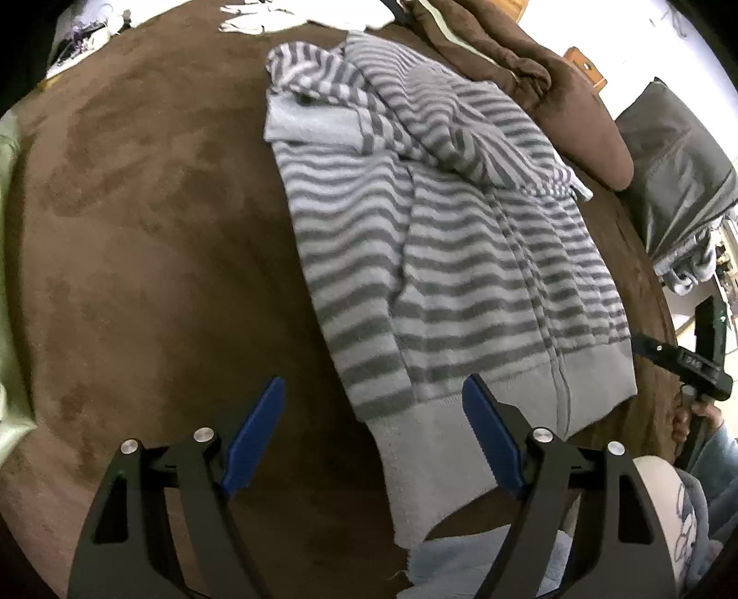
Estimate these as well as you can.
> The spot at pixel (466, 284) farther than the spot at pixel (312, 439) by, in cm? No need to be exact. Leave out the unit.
5
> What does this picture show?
A grey striped garment lies on a brown fabric surface, with dark gripper fingers with blue pads in the foreground and a hand holding a black device at the right.
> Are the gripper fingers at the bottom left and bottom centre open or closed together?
They are open, with a gap between them.
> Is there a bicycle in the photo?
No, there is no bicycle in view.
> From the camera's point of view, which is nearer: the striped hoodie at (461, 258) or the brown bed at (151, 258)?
brown bed
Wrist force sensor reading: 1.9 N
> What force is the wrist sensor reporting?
1.9 N
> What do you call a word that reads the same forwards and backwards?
It is called a palindrome.
